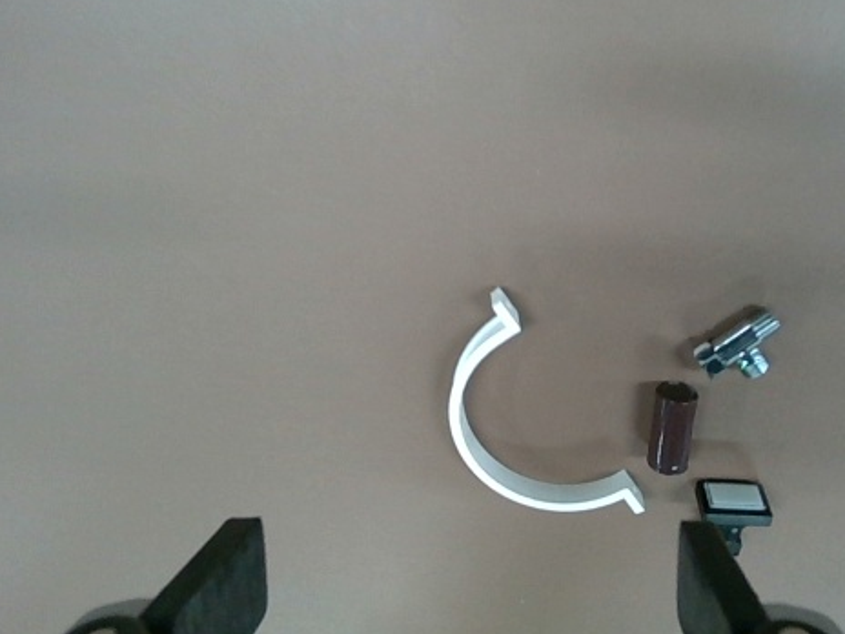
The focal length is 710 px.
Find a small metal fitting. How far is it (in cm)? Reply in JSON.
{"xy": [734, 345], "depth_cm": 47.5}
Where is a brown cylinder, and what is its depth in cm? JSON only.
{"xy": [669, 445], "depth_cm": 50.0}
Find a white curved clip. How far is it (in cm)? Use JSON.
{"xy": [616, 487], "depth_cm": 52.3}
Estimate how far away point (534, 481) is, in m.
0.538
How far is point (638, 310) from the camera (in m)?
0.487
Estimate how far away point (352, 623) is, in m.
0.599
